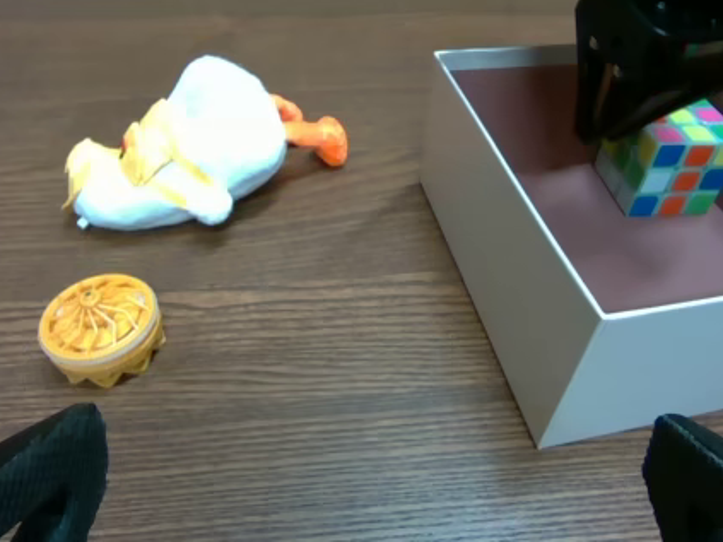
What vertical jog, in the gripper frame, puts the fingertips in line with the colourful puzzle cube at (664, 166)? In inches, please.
The gripper should go 1.3 in down.
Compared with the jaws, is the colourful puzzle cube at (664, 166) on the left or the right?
Going by the photo, right.
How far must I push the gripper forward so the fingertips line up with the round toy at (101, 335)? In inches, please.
Close to 5.1 in.
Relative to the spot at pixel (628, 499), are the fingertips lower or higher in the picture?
The fingertips are higher in the picture.
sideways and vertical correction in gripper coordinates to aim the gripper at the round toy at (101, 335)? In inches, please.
Shift 4.8 in to the left and 2.9 in down.
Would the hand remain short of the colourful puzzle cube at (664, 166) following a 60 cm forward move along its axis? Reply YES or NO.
NO
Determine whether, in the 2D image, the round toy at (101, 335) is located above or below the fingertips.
In the 2D image, the round toy at (101, 335) is above the fingertips.
